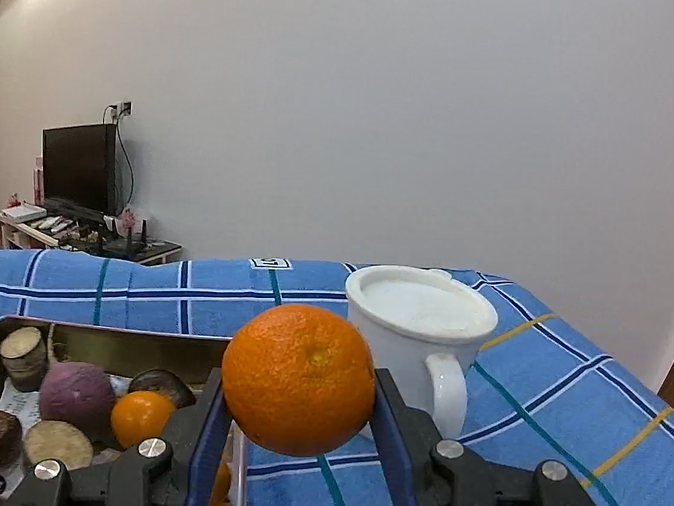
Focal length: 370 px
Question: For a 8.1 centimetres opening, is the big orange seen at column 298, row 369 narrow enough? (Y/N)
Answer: Y.

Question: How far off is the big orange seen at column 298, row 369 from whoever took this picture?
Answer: 9.6 centimetres.

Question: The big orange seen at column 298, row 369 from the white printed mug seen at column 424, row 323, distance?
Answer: 11.8 centimetres.

